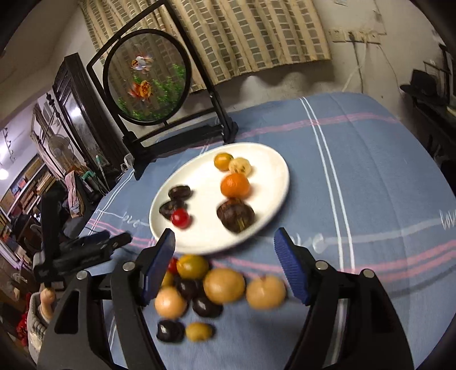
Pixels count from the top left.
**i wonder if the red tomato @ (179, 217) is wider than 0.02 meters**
Yes.

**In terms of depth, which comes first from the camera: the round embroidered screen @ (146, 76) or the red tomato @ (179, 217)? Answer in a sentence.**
The red tomato is in front.

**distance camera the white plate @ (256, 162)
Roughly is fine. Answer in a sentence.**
The depth is 0.33 meters.

